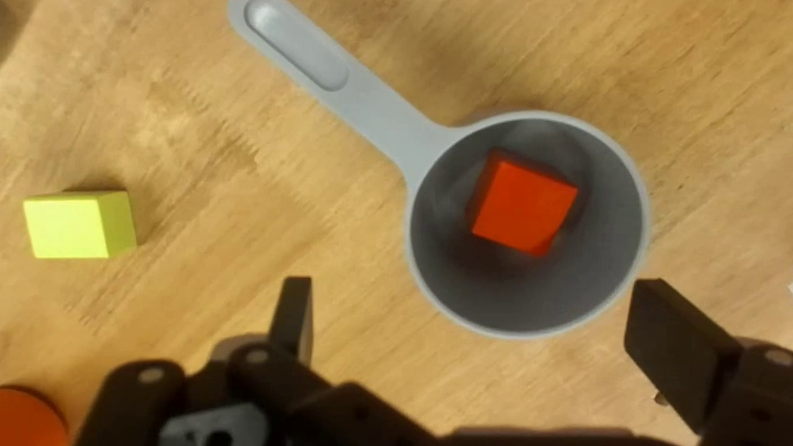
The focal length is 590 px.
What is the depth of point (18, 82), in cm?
26.6
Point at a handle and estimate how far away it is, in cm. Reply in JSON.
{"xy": [365, 90], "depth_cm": 19.9}
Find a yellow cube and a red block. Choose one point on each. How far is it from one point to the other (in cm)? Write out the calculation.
Yellow cube: at (77, 221), depth ≈ 25.6 cm
Red block: at (522, 199), depth ≈ 23.0 cm
Difference in the image plane ≈ 18.5 cm
Depth difference = 25.6 − 23.0 = 2.6 cm
Straight-line distance = √(difference in the image plane² + depth difference²) = √(18.5² + 2.6²) = 18.7 cm
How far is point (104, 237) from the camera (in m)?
0.258
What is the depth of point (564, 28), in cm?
24.2
